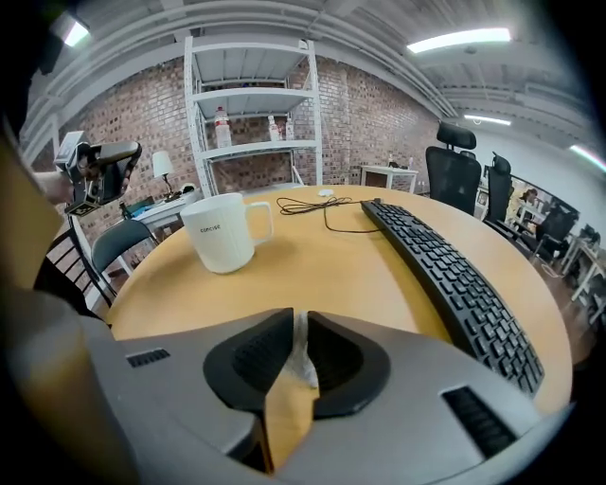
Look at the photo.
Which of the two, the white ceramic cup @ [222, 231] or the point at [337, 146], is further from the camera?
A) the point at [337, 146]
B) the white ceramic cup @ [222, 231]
A)
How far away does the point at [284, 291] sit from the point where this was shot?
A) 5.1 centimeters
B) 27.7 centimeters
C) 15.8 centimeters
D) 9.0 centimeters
C)
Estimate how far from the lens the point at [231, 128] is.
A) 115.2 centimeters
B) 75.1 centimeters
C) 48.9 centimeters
A)
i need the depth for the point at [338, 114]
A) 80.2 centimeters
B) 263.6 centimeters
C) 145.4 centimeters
C)
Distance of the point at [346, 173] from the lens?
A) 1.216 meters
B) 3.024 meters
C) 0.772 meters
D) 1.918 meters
D)
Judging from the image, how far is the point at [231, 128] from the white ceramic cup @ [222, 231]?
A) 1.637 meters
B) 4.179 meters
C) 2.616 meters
A)
